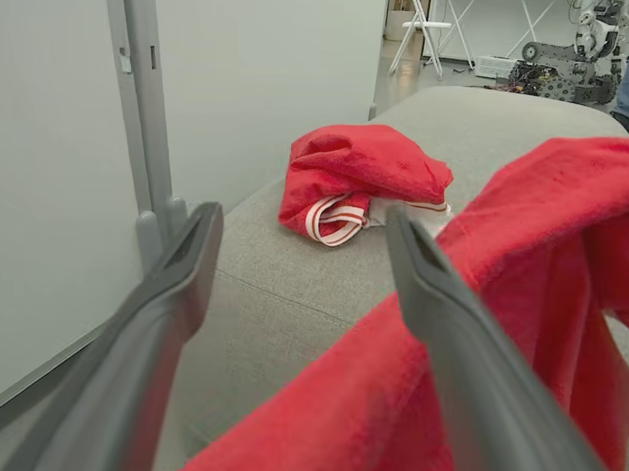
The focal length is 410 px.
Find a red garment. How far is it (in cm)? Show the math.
Pixel: (355, 164)
Edges: (282, 201), (426, 155)
Size in pixels = √((426 − 282)² + (201 − 155)²) = 151 px
Real size ≈ 14.7 cm
Depth = focal length × real size ÷ size in pixels = 410 × 14.7 ÷ 151 = 39.9 cm
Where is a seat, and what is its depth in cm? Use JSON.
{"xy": [419, 22], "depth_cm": 350.4}
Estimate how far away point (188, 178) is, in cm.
75.7
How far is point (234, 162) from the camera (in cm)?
86.2
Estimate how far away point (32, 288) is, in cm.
54.4
